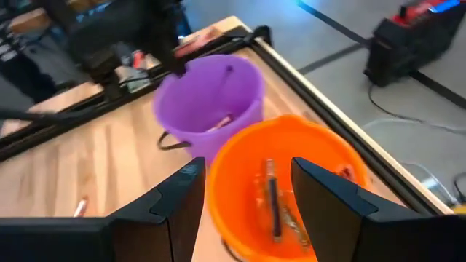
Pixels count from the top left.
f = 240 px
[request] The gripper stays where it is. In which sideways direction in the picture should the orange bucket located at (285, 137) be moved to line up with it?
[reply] left
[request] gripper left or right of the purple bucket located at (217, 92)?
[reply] right
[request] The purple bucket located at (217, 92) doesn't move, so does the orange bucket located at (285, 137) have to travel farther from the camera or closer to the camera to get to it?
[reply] farther
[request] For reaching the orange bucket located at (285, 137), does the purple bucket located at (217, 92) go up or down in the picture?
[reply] down
